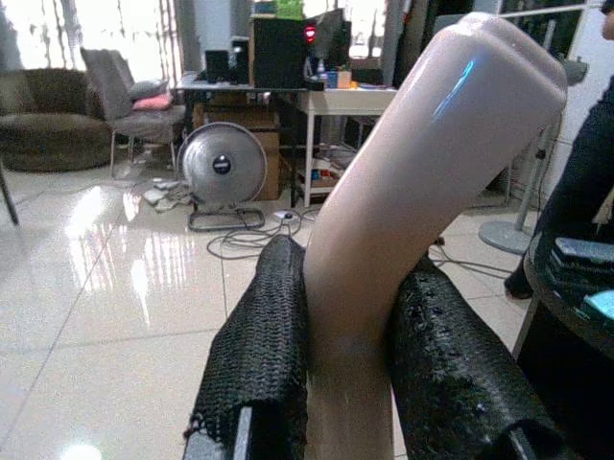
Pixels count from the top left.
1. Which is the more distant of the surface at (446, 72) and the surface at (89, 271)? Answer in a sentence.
Checking the surface at (446, 72) against the surface at (89, 271), the farther from the camera turns out to be the surface at (89, 271).
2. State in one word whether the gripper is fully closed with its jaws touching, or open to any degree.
Open
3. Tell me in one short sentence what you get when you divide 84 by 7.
Dividing 84 by 7 gives 12.
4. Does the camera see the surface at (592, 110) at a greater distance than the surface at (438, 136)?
yes
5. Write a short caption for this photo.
Robot gripper in a cluttered room
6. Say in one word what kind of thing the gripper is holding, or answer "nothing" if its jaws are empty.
Cylinder
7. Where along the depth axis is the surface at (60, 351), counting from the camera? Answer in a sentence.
In this image, the depth of the surface at (60, 351) is roughly 112.2 cm.
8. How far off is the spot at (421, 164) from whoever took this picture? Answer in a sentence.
The z-distance from the camera to the spot at (421, 164) is 6.8 cm.
